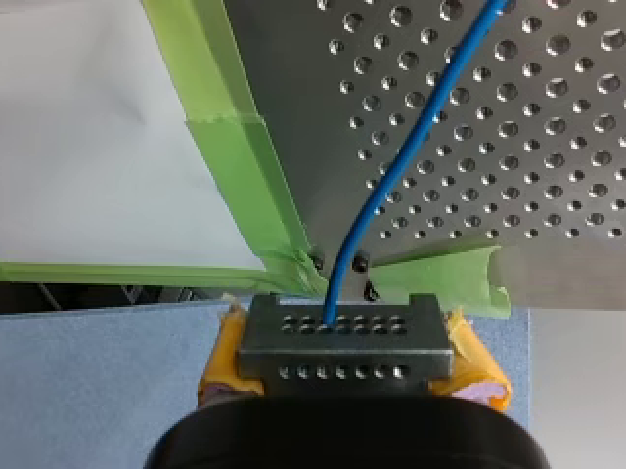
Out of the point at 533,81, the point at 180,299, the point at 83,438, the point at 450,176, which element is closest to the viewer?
the point at 533,81

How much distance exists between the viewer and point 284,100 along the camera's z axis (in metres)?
0.292

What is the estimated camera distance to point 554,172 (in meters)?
0.285

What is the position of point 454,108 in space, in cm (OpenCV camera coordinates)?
(6.5, -5.8, 27.1)

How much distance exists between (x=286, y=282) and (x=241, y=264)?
0.111 feet

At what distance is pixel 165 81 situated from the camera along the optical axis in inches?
11.88

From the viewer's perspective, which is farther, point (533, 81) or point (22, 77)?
point (22, 77)

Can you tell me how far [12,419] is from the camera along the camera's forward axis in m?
0.536

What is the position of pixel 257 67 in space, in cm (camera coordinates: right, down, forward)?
(-2.6, -7.9, 28.2)

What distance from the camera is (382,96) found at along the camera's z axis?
275 mm

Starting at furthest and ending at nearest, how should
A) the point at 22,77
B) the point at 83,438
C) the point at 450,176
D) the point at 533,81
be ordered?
1. the point at 83,438
2. the point at 22,77
3. the point at 450,176
4. the point at 533,81

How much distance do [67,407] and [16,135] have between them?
0.262 m

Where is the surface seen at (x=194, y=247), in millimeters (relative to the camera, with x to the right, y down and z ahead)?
(-82, 9, 409)

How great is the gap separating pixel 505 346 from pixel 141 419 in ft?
1.033

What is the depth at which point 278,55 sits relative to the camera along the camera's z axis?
0.274 metres

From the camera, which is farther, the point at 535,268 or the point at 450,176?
the point at 535,268

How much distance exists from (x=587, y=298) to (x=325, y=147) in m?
0.183

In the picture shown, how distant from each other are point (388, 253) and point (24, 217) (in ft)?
0.874

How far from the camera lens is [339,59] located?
26.7 centimetres

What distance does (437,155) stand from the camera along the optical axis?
0.965 ft

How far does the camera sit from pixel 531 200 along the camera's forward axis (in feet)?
0.987

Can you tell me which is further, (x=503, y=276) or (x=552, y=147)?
(x=503, y=276)
